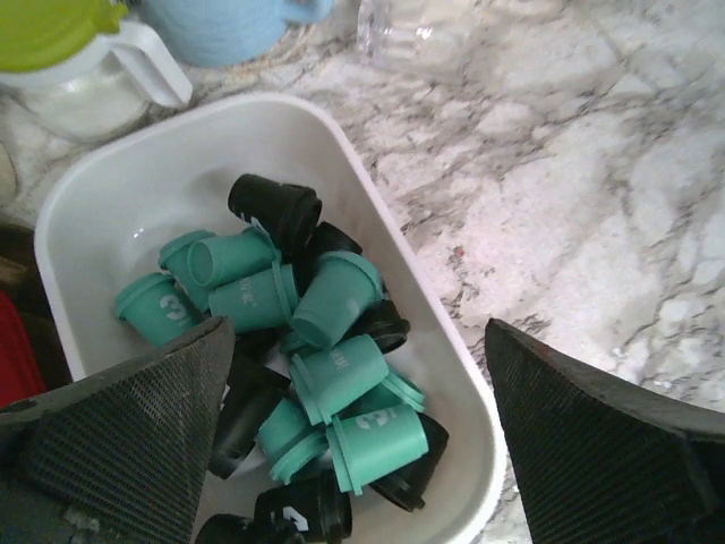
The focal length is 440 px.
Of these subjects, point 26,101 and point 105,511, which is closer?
point 105,511

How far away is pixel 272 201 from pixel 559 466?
176mm

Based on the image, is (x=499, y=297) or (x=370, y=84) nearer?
(x=499, y=297)

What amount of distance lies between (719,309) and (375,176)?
0.24 meters

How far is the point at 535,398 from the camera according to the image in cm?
10.7

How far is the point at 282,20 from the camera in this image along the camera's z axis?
310mm

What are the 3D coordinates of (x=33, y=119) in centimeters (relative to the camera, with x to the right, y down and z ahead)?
(-22.8, -10.7, 30.4)

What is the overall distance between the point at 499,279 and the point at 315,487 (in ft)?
0.54

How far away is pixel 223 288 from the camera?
22.2 cm

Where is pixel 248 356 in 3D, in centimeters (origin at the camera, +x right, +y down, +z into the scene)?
(-5.5, 4.0, 21.7)

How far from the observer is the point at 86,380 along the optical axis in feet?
0.30

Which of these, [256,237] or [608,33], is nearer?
[256,237]

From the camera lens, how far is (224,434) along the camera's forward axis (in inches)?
7.89

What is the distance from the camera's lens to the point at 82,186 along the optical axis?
0.741ft

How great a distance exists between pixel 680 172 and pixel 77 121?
41.1 centimetres

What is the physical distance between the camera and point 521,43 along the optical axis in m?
0.34

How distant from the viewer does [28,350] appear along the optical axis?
22.1cm

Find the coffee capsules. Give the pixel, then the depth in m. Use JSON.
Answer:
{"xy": [329, 312], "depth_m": 0.203}
